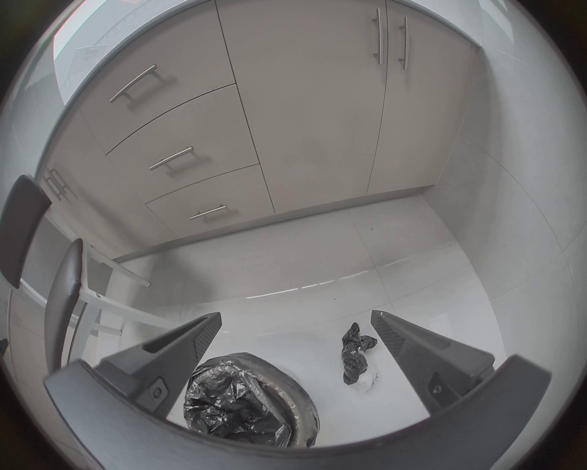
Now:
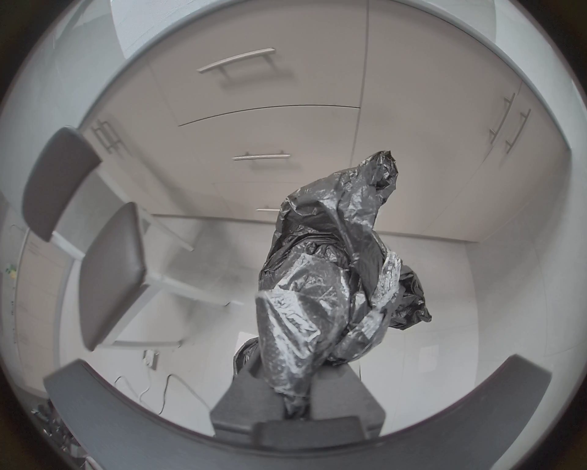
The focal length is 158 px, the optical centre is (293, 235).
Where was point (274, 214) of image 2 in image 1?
[210, 221]
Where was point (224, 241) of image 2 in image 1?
[178, 267]
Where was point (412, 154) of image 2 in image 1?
[303, 106]
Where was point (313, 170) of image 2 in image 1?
[221, 157]
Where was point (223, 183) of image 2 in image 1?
[153, 200]
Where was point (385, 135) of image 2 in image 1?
[268, 98]
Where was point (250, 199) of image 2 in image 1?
[182, 210]
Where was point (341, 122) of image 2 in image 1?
[225, 103]
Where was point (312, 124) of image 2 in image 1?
[202, 114]
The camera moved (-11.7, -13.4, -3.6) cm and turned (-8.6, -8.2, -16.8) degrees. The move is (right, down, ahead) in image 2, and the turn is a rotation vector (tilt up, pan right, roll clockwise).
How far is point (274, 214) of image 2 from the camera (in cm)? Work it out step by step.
In image 1: (210, 221)
Lens distortion: too large to triangulate
Estimated depth ≈ 59.8 cm
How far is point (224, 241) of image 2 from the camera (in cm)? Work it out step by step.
In image 1: (178, 267)
Lens distortion: too large to triangulate
Estimated depth ≈ 78.5 cm
